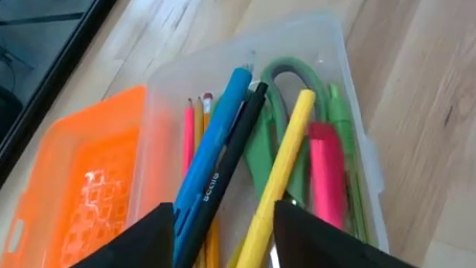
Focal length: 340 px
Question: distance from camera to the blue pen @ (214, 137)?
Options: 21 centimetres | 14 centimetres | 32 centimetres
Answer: 21 centimetres

